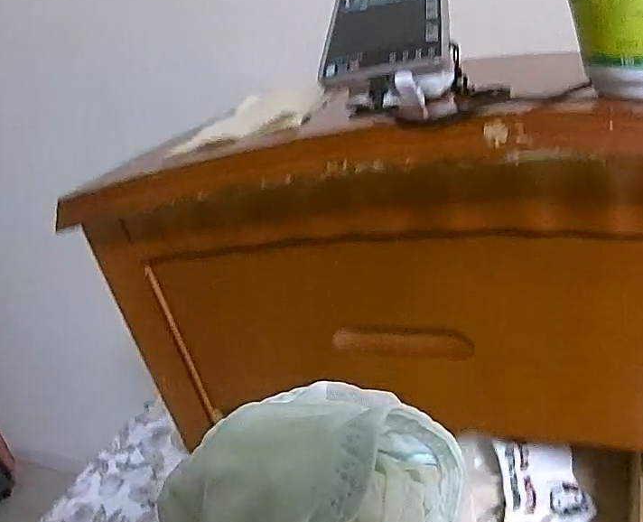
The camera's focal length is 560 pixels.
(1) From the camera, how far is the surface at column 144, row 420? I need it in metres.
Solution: 0.965
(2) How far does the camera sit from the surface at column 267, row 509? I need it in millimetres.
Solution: 107
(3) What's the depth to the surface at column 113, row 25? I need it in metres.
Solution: 0.750
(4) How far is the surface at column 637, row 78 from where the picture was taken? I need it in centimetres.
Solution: 23.3
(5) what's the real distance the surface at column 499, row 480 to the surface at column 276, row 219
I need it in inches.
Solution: 10.4
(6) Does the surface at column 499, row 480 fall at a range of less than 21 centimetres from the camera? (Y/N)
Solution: N
